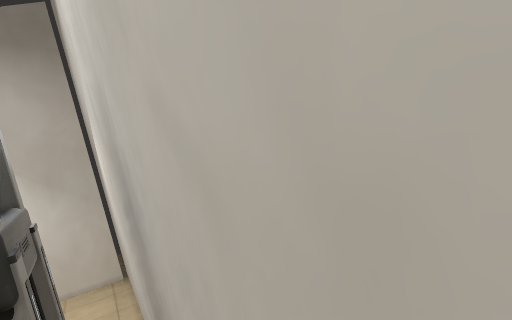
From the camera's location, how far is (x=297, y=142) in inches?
6.33

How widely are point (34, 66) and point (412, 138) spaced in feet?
12.099

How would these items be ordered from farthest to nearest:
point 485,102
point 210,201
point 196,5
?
point 210,201 → point 196,5 → point 485,102

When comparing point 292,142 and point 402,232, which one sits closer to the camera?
point 402,232

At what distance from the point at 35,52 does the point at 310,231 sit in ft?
11.981

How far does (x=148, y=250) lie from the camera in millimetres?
935

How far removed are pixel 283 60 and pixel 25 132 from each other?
358.0 centimetres

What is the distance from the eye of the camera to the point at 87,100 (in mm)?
1820

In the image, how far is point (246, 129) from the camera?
0.674ft

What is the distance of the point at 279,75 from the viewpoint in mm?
160

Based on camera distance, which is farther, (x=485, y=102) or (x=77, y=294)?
(x=77, y=294)

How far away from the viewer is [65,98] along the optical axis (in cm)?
336.0

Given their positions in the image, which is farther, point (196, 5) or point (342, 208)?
point (196, 5)

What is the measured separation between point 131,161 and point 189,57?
0.538 m

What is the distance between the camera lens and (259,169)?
204 millimetres

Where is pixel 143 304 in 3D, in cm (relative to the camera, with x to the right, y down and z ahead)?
(-54.5, 70.0, 206.0)

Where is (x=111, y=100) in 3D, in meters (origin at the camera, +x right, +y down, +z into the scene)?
(-0.275, -0.113, 0.809)

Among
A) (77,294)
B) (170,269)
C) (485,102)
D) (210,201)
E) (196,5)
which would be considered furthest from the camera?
(77,294)

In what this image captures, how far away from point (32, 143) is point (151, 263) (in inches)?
109.58

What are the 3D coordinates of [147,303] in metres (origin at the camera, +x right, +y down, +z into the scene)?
(-0.420, 0.555, 1.644)

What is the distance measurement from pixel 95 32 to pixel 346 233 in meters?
0.725

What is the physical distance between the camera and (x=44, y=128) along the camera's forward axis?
3.307m

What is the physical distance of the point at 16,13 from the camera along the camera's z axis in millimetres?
3223
